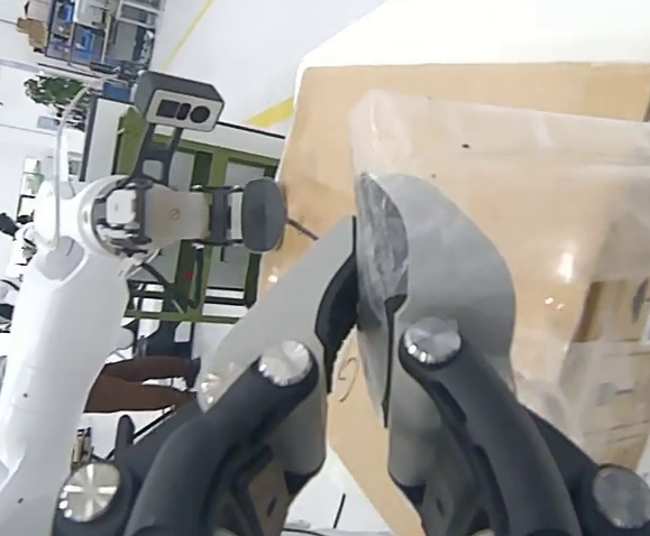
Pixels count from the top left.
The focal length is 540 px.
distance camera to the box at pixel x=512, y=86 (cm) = 22.6
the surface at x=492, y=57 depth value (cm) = 46.6
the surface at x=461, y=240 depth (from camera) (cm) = 9.4
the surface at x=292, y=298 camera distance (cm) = 10.4
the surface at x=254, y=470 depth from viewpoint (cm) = 8.1
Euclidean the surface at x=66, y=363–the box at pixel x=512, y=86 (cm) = 48.0
